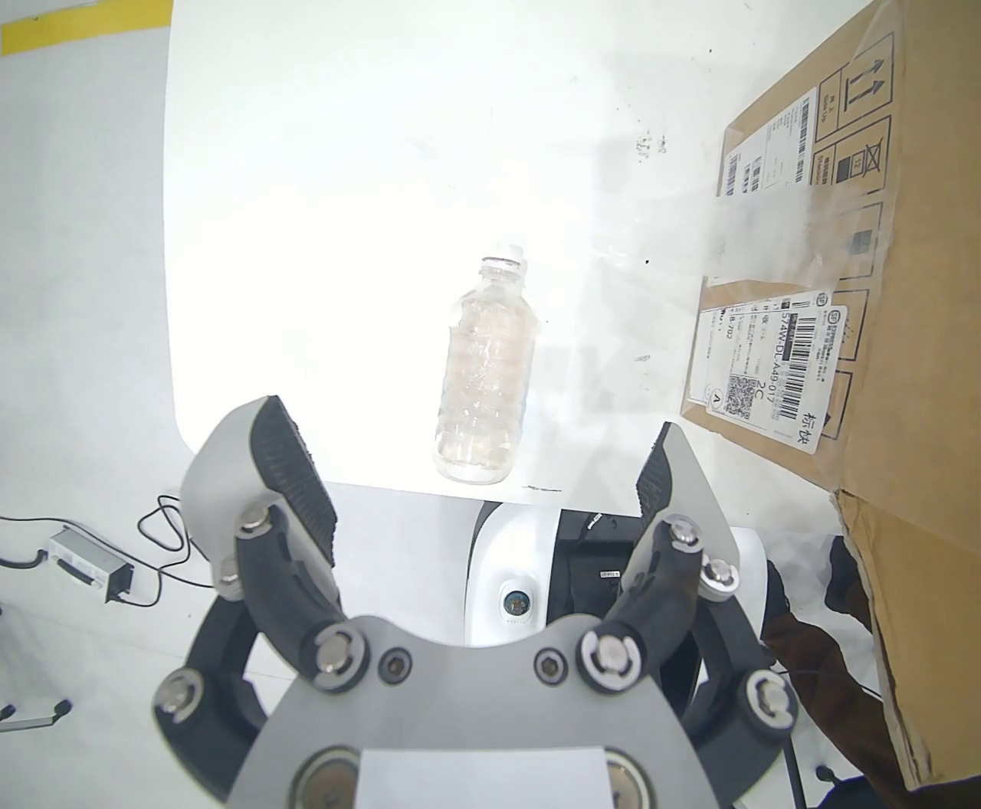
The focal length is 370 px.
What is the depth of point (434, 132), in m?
0.284
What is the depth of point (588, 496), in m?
0.342
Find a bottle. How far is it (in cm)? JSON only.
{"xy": [492, 327], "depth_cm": 26.5}
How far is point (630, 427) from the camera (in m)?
0.327
